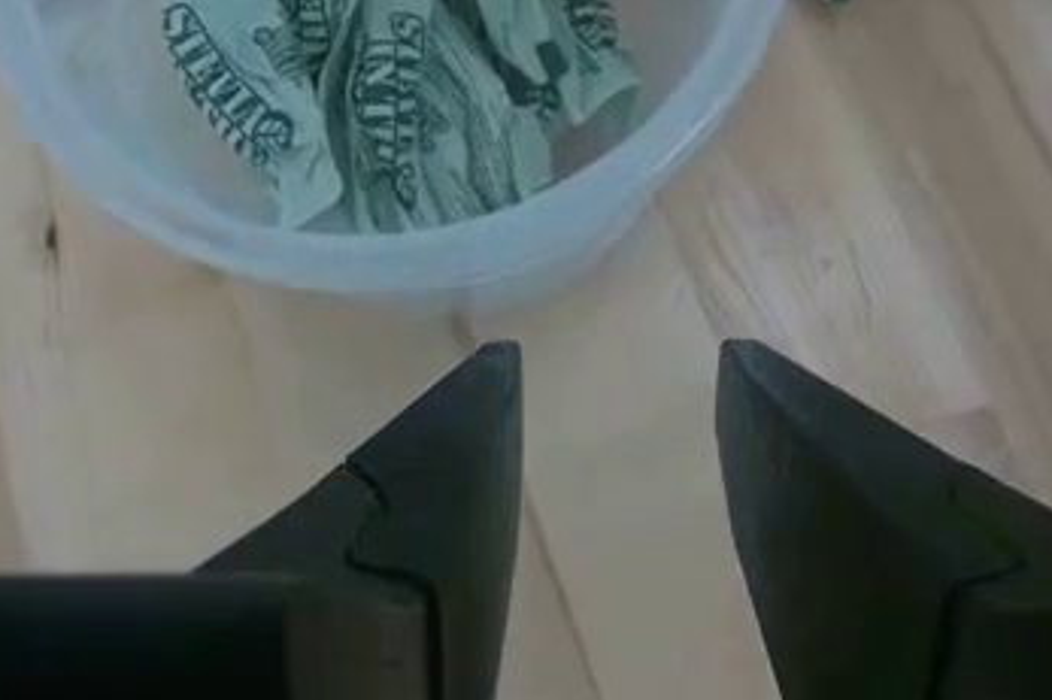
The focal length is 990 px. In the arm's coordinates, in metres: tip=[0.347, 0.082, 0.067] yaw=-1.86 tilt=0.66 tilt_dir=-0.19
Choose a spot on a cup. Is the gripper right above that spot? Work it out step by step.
Cup: pixel (465, 259)
Spot straight below the gripper: (618, 434)
Offset right in the picture: about -0.019 m
Offset up in the picture: about 0.013 m
Picture right, in the arm's axes = (cos(yaw), sin(yaw)) = (cos(-1.86), sin(-1.86)) = (-0.285, -0.958)
Picture up, in the arm's axes = (-sin(yaw), cos(yaw)) = (0.958, -0.285)
Move = offset right * picture right + offset up * picture up = -0.019 * (-0.285, -0.958) + 0.013 * (0.958, -0.285) = (0.018, 0.014) m
Target = tip + move = (0.347, 0.082) + (0.018, 0.014) = (0.365, 0.096) m
Length of the move = sqrt(0.018^2 + 0.014^2) = 0.023 m
Lined up (within 0.02 m)? 0.023 >= 0.02, so no
